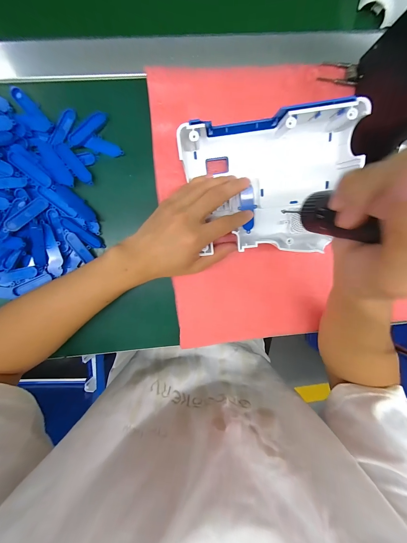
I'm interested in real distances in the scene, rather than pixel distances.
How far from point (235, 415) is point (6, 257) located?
1.118 ft

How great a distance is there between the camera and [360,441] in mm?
229

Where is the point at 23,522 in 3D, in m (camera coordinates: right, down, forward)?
(-0.122, 0.170, 0.144)

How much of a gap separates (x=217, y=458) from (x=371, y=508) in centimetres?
12.9

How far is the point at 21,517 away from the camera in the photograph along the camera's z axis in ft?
0.478

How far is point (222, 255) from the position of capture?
0.880 ft

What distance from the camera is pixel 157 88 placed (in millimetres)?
241

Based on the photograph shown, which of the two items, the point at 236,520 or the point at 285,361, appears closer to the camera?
the point at 236,520

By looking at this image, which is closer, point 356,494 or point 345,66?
point 356,494

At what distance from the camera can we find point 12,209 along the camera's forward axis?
249mm

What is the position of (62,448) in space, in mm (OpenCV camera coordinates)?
(-125, 157, 189)

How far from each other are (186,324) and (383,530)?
243 millimetres

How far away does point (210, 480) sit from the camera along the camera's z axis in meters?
0.170

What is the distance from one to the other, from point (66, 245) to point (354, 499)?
1.270 ft

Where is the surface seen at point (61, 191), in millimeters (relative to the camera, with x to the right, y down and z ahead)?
(-168, -94, 252)

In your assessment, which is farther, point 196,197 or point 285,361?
point 285,361

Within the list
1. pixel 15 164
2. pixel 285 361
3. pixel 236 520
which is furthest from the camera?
pixel 285 361

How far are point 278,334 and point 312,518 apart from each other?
0.575 ft

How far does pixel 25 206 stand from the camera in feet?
0.834

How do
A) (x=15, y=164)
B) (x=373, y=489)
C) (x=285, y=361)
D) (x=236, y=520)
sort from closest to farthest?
(x=236, y=520), (x=373, y=489), (x=15, y=164), (x=285, y=361)

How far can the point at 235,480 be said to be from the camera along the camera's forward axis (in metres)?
0.176

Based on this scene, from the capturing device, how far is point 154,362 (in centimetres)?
34.8

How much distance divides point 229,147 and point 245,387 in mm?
341
